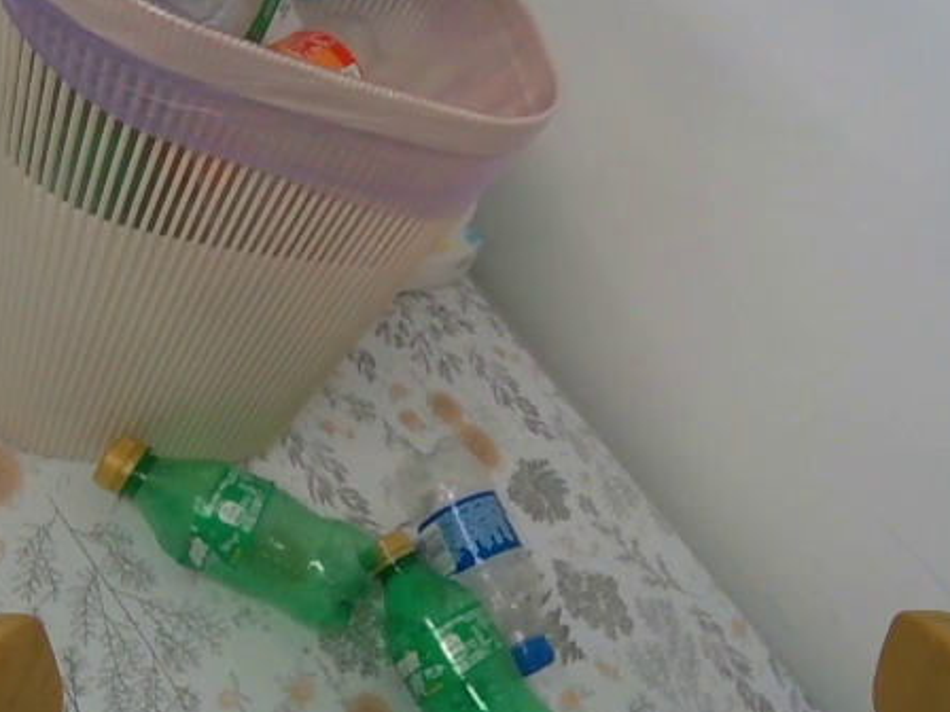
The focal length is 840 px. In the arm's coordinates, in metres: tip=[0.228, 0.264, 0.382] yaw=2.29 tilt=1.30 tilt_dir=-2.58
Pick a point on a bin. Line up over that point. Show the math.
Bin: pixel (143, 291)
Spot straight below the gripper: below the picture
Error right in the picture ≈ -0.052 m
Error up in the picture ≈ 0.243 m
Picture right, in the arm's axes = (cos(yaw), sin(yaw)) = (cos(2.29), sin(2.29)) = (-0.659, 0.752)
Picture up, in the arm's axes = (-sin(yaw), cos(yaw)) = (-0.752, -0.659)
Move = error right × picture right + error up × picture up = -0.052 × (-0.659, 0.752) + 0.243 × (-0.752, -0.659) = (-0.148, -0.199) m
Goal = tip + move = (0.228, 0.264) + (-0.148, -0.199) = (0.080, 0.065) m
Distance to move = √((-0.148)² + (-0.199)²) = 0.248 m
Already lined up (within 0.02 m)? 0.248 ≥ 0.02, so no
